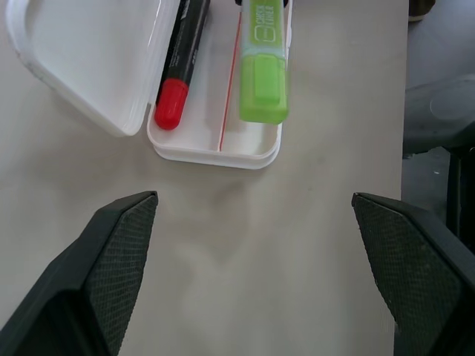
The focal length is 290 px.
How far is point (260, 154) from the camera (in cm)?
19.0
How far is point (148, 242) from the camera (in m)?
0.093
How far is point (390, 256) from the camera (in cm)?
7.9
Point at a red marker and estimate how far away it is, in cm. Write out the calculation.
Pixel: (182, 58)
Edge pixels: (166, 60), (193, 66)
Size in the image = √((193 − 166)² + (66 − 60)²) = 28 px
Real size ≈ 1.8 cm
Depth = focal length × real size ÷ size in the image = 290 × 1.8 ÷ 28 = 18.6 cm
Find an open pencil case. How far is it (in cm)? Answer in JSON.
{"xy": [214, 151], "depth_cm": 18.3}
